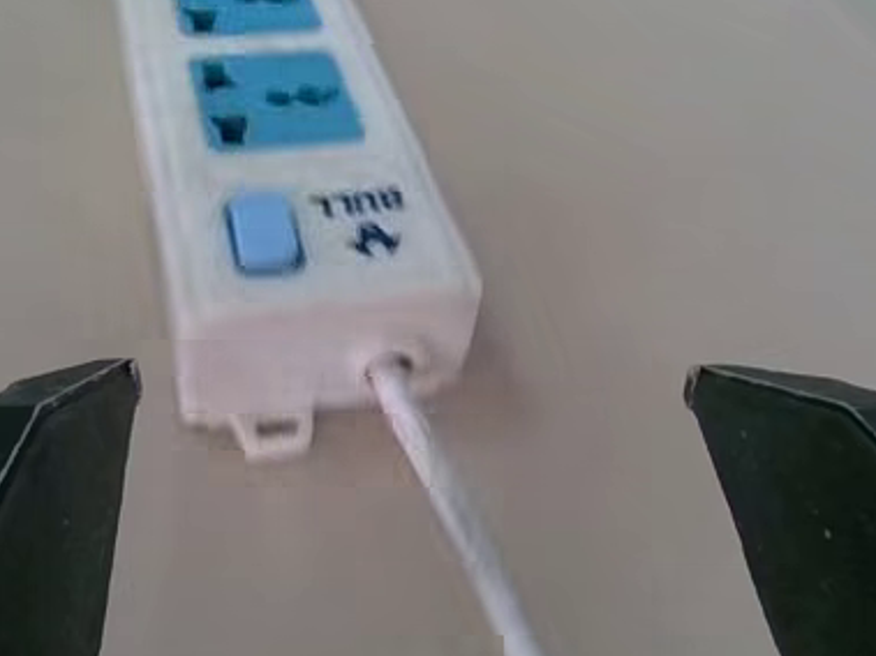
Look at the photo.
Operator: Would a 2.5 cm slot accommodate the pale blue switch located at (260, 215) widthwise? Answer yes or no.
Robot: Yes
